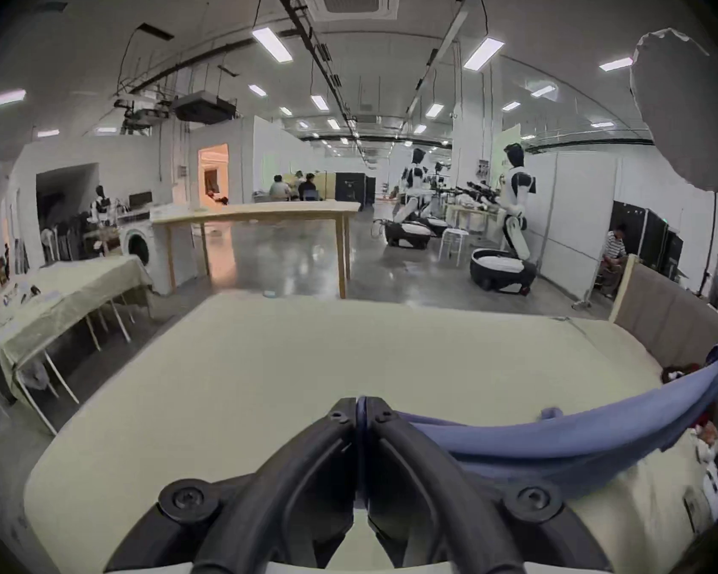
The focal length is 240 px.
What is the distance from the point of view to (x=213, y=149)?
5557 millimetres

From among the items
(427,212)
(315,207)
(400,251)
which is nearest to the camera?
(315,207)

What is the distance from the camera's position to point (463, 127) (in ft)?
14.718

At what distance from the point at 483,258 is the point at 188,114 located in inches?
278.67

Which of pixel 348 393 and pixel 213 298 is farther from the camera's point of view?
pixel 213 298

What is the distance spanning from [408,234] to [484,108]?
161.46 inches

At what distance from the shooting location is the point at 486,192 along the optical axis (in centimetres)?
189.6

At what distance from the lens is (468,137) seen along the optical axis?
4.554 meters

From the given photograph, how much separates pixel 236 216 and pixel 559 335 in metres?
1.981

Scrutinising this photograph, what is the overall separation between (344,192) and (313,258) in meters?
5.234

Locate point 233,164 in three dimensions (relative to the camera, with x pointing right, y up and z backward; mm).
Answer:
(-3493, 3451, -5664)

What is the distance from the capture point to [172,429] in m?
0.345

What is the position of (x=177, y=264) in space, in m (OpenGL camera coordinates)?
(-1.748, 0.237, -1.915)

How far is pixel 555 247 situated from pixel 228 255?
4.588 metres

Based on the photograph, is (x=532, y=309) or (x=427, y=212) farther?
(x=427, y=212)

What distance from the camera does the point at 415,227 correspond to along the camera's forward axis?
3522mm

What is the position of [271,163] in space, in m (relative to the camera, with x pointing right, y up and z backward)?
(-2.635, 3.739, -6.409)

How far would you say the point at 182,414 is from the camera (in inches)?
15.28

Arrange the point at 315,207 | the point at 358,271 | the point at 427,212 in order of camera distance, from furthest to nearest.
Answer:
the point at 427,212, the point at 358,271, the point at 315,207

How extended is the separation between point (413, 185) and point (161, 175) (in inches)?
272.70

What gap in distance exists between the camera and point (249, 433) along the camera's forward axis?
38.3 centimetres

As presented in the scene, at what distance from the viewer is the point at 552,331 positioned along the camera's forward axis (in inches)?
30.11
